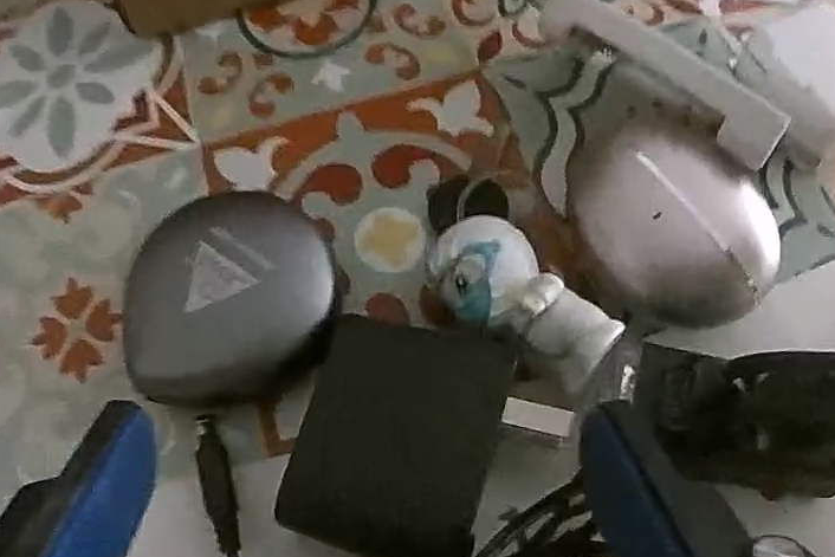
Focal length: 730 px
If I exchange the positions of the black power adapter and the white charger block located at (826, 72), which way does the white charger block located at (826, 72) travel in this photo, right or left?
left

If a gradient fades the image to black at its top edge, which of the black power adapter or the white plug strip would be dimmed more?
the white plug strip

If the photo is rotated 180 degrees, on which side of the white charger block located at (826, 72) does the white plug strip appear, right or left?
right

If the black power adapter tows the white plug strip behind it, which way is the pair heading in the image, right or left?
left

